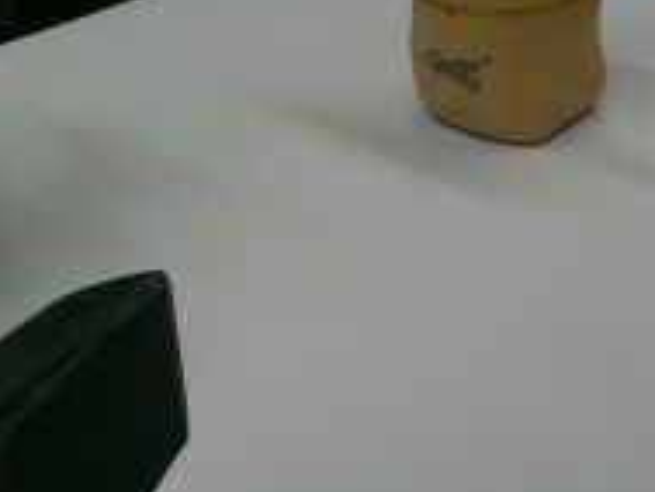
### Camera distance of the point at 57,178? Tell me briefly.
About 14.4 in from the camera.

### The point at 317,39 — depth? Tell me briefly.
Roughly 17.7 in.

### What is the depth value of the point at 178,417? Tell me briefly.
Somewhere near 3.6 in.

### From the camera, how far is the point at 330,337? Answer in a sentence.
The point at 330,337 sits about 9.4 in away.

### depth from camera for the point at 109,112
Tell me briefly.
16.3 in.

### I want to know how far the point at 292,91 is from the camera. Answer in a sentence.
That's 15.6 in.

